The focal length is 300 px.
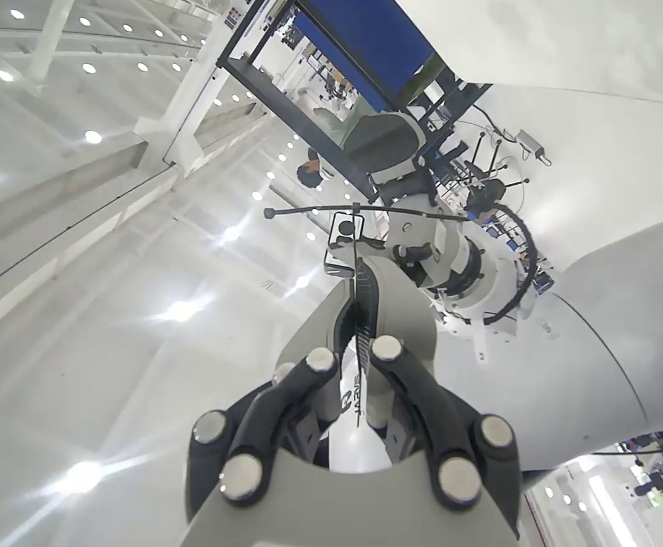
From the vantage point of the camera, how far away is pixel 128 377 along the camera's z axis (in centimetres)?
292.2

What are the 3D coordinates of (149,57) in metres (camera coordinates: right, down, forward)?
(-2.891, -3.437, 4.633)

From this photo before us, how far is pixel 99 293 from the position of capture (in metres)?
3.180

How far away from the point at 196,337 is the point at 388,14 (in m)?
3.427

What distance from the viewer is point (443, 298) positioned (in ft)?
0.944

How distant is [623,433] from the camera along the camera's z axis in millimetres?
314

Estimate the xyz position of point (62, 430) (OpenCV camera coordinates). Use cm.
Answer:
(-230.8, 134.3, 244.7)

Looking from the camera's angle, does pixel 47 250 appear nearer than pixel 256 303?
Yes

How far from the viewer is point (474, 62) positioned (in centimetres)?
45.0

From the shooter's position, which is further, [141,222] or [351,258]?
[141,222]

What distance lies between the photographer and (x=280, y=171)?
6147mm

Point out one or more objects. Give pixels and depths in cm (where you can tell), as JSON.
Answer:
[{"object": "zip tie", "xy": [355, 288]}, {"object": "thin run", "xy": [411, 214], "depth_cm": 22.8}]

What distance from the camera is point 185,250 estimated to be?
13.198 ft

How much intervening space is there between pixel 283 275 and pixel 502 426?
4.630 metres

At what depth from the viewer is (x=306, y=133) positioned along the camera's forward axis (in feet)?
4.106

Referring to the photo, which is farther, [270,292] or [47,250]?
[270,292]

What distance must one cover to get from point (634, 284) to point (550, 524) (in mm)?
4864

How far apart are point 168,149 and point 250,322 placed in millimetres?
2923
